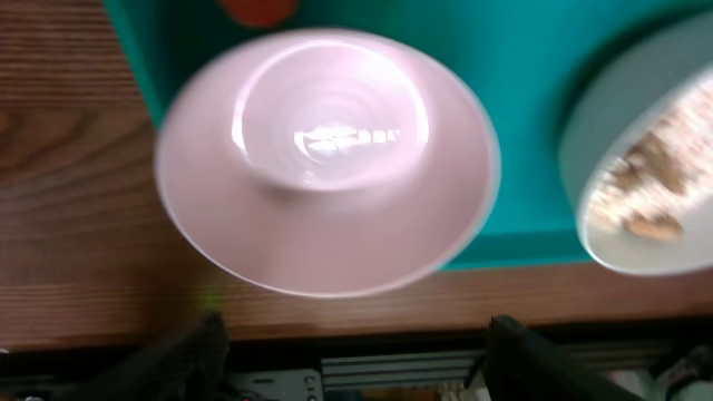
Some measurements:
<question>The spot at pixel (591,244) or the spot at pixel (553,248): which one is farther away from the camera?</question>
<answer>the spot at pixel (553,248)</answer>
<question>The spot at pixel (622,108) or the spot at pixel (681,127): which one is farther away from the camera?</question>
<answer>the spot at pixel (681,127)</answer>
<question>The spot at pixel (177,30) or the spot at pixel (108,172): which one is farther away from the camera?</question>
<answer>the spot at pixel (108,172)</answer>
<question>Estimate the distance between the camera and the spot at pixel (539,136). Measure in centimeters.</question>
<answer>around 17.7 cm</answer>
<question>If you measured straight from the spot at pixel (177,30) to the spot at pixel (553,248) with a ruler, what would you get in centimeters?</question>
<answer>around 22.8 cm</answer>
